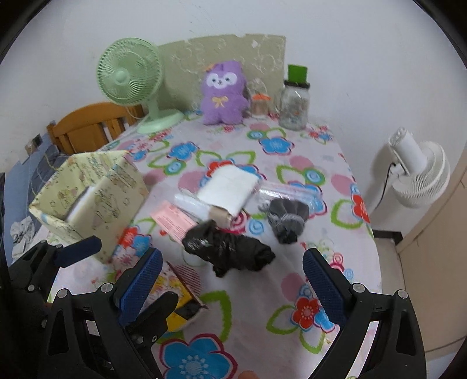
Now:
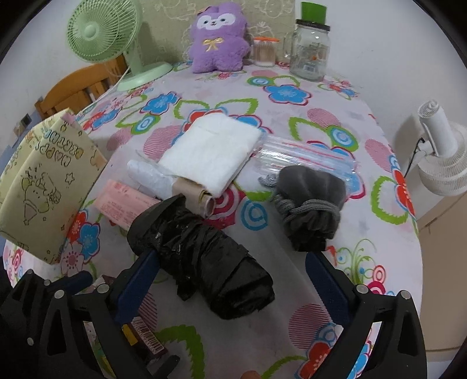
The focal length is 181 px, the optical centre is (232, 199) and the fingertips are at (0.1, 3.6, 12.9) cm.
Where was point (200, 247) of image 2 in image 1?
[234, 241]
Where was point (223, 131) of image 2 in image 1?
[236, 178]
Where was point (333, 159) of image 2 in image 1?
[302, 192]
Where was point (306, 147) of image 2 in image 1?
[286, 186]
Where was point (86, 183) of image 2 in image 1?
[135, 207]
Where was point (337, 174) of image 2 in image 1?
[304, 201]
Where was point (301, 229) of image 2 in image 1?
[283, 230]
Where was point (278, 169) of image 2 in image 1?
[269, 200]
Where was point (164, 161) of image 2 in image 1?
[200, 196]
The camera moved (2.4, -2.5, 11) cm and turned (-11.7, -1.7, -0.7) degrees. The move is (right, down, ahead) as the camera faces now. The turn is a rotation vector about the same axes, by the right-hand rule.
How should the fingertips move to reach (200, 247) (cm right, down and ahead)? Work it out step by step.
Match in image 1: (234, 241)
Lens distortion: small
With the camera's turn undone = (234, 241) rotated by (11.7, 1.7, 0.7) degrees = (239, 203)
Parallax in y = 203 − 247 = -44 px
Pixels from centre = 203 − 199 = 4 px
Depth = (focal length × move down − pixels from centre × move ahead) / parallax = (181 × (-2.5) − 4 × 11) / (-44) = (-452.5 − 44) / (-44) = -496.5 / (-44) = 11.3 cm
Right of the camera = (x − centre x) × depth / focal length = (200 − 232) × 11.3 / 181 = -2.0 cm
Down from the camera = (y − centre y) × depth / focal length = (247 − 199) × 11.3 / 181 = 3.0 cm
Offset = (right, down, depth) − fingertips = (-2.0, 3.0, 11.3) − (0.1, 3.6, 12.9) = (-2.1, -0.6, -1.6) cm
Between the fingers? maybe
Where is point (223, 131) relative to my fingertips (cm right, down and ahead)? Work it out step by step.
Match in image 1: (236, 178)
Lens distortion: too large to triangulate
Depth ≈ 17.0 cm
Right of the camera ≈ -0.9 cm
Down from the camera ≈ -6.8 cm
Offset = (right, down, depth) − fingertips = (-0.9, -6.8, 17.0) − (0.1, 3.6, 12.9) = (-1.0, -10.4, 4.1) cm
Between the fingers? no
